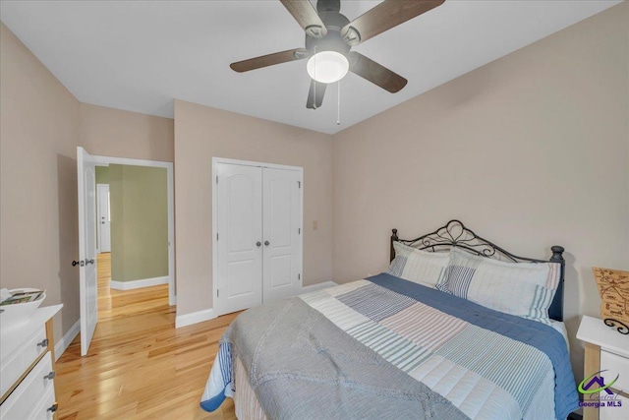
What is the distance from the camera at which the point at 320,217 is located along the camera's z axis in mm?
4020

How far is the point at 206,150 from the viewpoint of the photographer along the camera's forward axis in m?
2.98

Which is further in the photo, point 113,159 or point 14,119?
point 113,159

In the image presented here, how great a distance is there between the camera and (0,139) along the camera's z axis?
159 centimetres

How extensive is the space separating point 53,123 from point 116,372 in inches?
94.5

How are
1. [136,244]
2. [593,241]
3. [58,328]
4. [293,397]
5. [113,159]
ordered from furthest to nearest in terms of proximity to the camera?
[136,244] > [113,159] > [58,328] > [593,241] > [293,397]

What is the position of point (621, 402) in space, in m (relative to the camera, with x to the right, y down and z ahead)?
(1.62, 1.02, 1.22)

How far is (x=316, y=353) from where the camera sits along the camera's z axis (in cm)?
124

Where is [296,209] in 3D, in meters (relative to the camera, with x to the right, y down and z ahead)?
(-0.30, -0.02, 3.75)

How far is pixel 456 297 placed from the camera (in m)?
1.96

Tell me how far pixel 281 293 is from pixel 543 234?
3.16 meters

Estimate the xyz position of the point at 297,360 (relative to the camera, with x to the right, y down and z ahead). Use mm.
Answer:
(-88, 770, 1183)

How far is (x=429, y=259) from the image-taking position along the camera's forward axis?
91.0 inches

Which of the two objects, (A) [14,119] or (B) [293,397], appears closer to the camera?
(B) [293,397]

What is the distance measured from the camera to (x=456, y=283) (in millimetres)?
1999

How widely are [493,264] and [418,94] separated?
1959mm

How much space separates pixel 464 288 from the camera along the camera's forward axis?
1.94 meters

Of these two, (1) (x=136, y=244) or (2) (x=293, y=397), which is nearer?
(2) (x=293, y=397)

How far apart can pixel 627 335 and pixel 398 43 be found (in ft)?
7.79

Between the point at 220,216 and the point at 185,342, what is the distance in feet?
4.86

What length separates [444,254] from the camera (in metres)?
2.28

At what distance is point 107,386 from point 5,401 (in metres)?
1.21

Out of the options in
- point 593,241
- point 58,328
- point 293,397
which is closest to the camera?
point 293,397
